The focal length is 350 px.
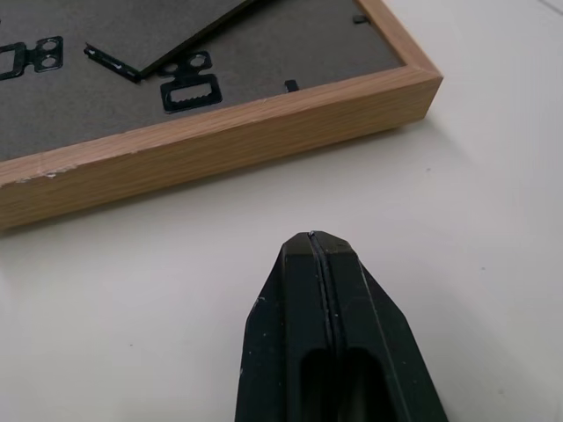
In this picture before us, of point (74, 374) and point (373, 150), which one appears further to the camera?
point (373, 150)

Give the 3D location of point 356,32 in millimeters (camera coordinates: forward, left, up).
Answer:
(152, -35, 79)

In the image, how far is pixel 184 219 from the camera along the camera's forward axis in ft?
0.433

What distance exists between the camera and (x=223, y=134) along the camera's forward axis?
4.81 inches

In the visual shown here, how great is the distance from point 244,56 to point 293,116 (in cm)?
4.2

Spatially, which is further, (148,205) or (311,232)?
(148,205)

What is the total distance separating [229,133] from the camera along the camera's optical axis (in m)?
0.122

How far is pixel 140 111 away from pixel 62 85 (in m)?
0.037

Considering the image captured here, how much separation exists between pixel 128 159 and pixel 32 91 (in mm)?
58

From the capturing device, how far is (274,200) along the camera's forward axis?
0.135 m

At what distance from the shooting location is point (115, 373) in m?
0.105

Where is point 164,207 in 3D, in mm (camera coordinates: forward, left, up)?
(135, 44, 1)

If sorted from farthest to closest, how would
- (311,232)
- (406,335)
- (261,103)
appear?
(261,103) → (311,232) → (406,335)

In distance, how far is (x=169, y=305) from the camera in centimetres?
11.5

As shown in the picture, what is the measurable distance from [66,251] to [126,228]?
22 millimetres

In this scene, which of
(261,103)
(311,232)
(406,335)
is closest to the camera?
(406,335)

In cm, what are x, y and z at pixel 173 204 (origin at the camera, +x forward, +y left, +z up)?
(13.5, 4.0, 0.2)

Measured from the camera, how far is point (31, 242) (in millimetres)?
128

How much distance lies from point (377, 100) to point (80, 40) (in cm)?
12.9

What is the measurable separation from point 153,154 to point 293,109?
0.051 m

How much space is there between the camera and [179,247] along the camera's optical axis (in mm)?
126

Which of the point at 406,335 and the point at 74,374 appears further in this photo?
the point at 74,374

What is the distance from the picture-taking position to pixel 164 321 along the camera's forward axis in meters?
0.113
